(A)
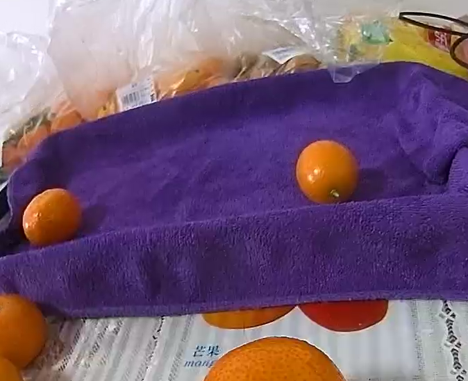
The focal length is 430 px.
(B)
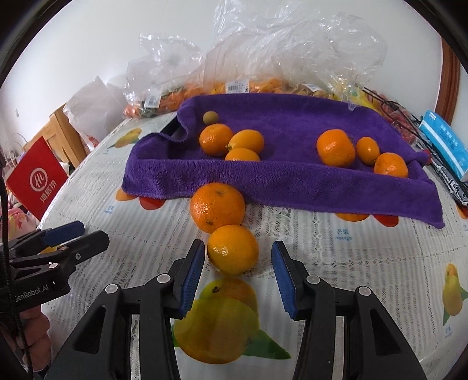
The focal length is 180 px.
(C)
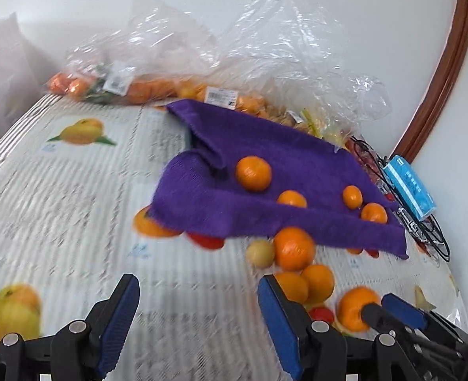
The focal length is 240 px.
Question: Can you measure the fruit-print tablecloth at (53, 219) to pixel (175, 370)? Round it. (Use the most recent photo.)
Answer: The distance is about 15 cm.

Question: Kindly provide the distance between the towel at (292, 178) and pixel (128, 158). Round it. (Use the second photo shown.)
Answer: They're about 17 cm apart.

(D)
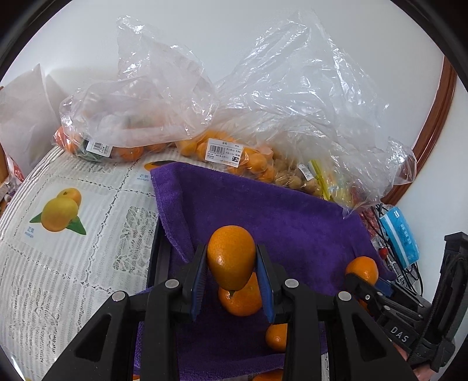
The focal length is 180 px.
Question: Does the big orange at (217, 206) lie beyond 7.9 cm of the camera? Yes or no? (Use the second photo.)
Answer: yes

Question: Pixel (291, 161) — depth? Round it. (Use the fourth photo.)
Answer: About 30 cm.

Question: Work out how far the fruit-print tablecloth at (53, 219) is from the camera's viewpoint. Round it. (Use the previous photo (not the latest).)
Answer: That's 16 cm.

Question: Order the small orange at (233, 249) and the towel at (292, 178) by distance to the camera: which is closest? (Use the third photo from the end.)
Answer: That would be the small orange.

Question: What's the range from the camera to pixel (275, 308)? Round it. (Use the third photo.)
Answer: 9 cm or so.

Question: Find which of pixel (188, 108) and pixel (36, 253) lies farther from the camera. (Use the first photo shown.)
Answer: My answer is pixel (188, 108).

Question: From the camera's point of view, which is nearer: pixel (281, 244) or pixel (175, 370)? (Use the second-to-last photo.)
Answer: Pixel (175, 370) sits closer.

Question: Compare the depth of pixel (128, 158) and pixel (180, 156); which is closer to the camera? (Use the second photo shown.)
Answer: Pixel (128, 158) is nearer.

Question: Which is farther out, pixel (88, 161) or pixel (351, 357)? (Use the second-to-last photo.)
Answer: Pixel (88, 161) is farther.

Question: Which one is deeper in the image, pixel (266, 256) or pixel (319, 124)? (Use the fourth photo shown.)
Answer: That would be pixel (319, 124).

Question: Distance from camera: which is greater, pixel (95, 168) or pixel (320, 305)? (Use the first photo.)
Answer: The farther one is pixel (95, 168).

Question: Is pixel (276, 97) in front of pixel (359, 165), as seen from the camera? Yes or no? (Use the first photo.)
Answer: no

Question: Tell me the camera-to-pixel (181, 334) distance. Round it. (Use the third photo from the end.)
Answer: It's about 9 cm away.

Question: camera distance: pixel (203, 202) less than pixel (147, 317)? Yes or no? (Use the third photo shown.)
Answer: no

